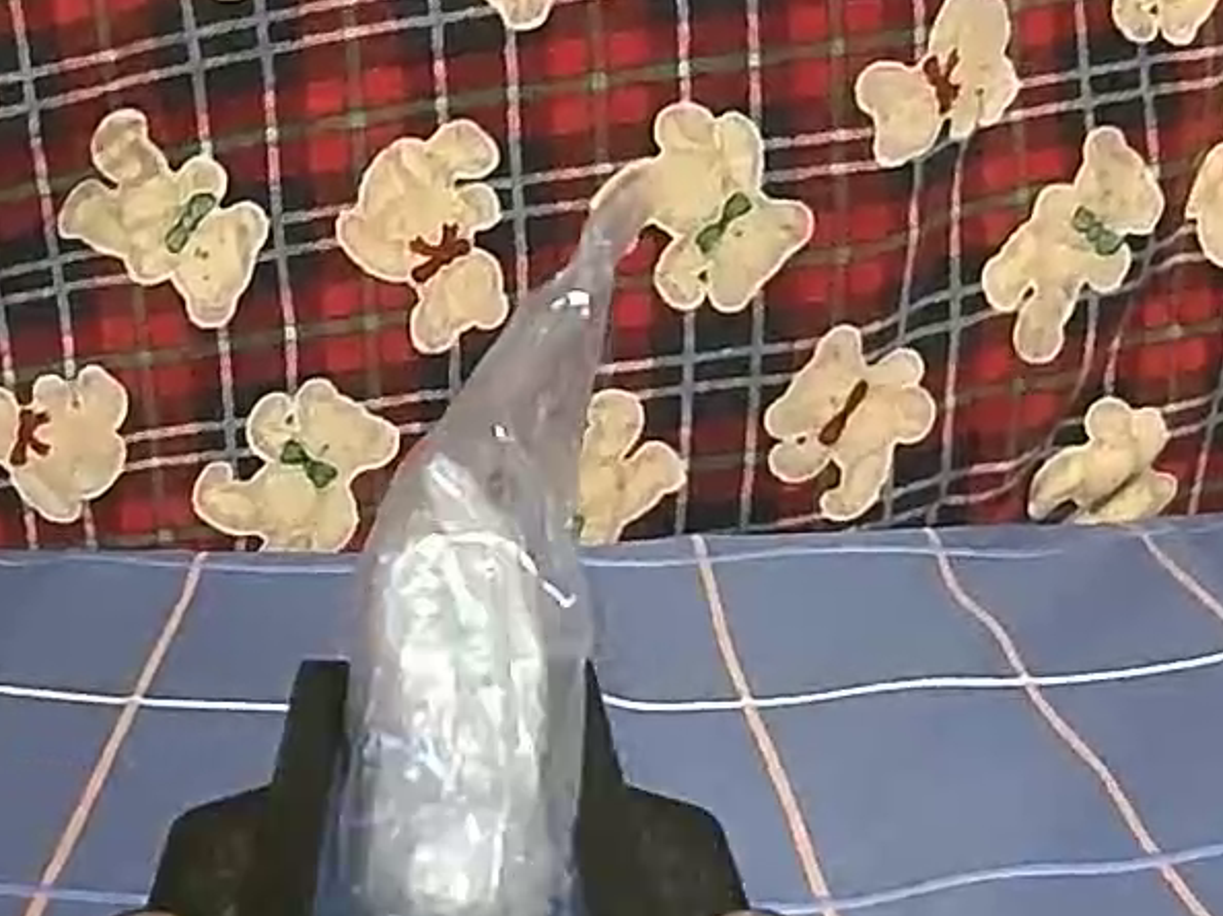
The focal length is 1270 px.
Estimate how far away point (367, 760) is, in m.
0.095
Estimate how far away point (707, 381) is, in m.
0.445
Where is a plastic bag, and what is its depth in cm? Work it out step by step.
Position in the image: (468, 667)
Endpoints: (354, 643), (588, 666)
Size in the image = √((588 − 354)² + (666 − 643)²) = 235 px
Actual size ≈ 1.9 cm
Depth = focal length × actual size ÷ size in the image = 1270 × 1.9 ÷ 235 = 10.3 cm
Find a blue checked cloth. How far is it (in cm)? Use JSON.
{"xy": [1189, 770], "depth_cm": 29.0}
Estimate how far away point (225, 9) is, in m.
0.409
